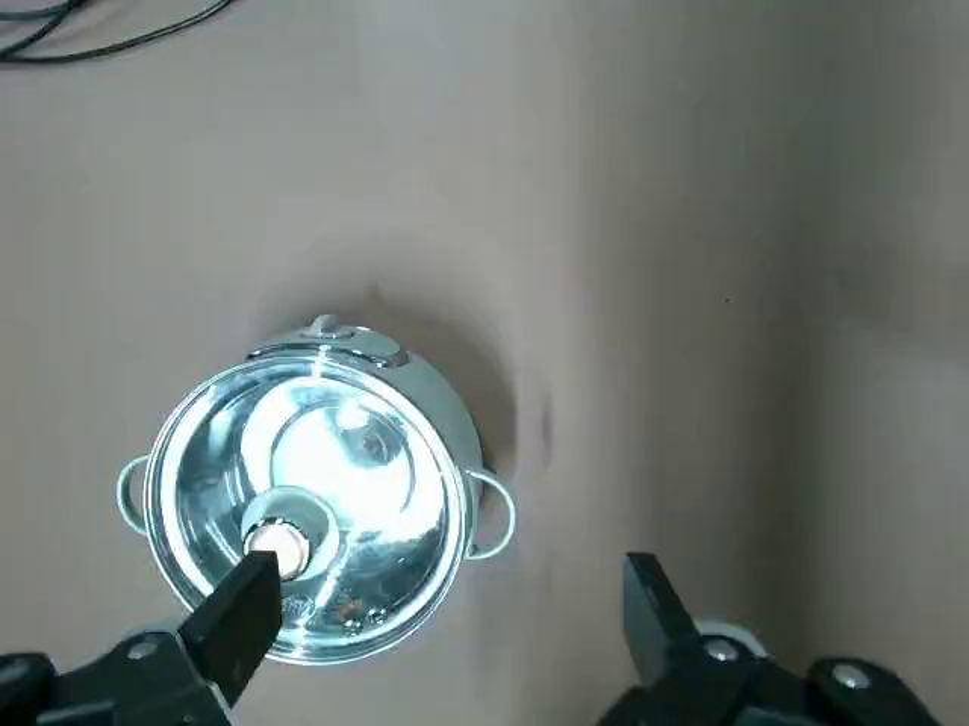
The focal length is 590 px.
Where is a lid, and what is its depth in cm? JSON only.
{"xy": [297, 457], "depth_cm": 54.1}
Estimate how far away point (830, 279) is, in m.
0.521
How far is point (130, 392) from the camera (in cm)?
57.7
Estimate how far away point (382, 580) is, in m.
0.502
